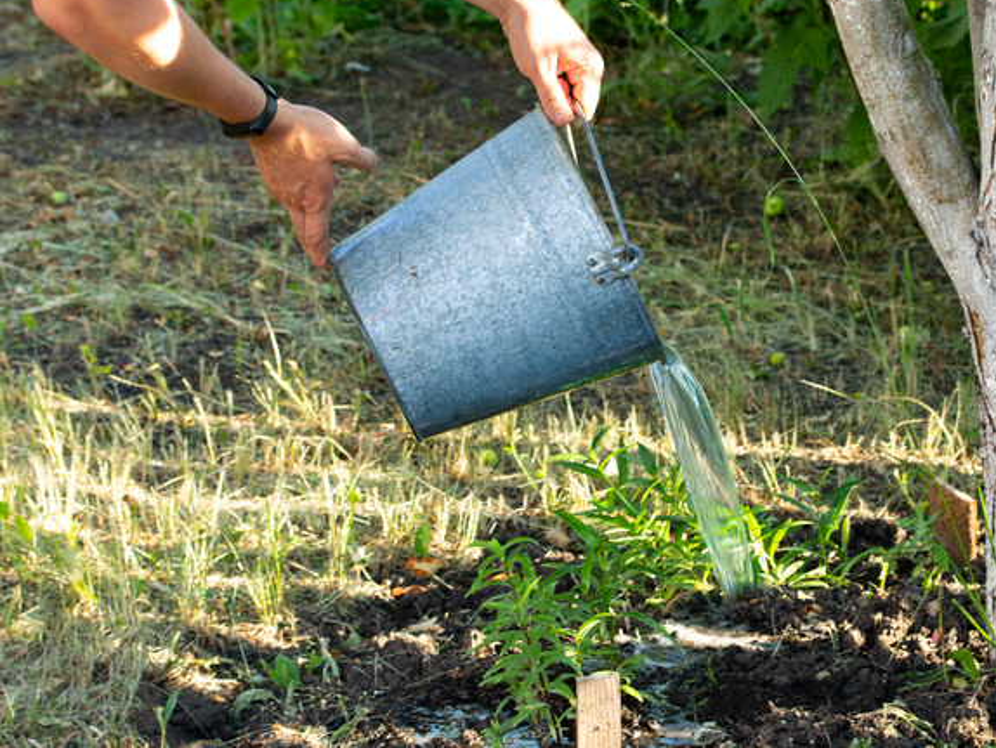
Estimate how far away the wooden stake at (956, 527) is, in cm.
335.2
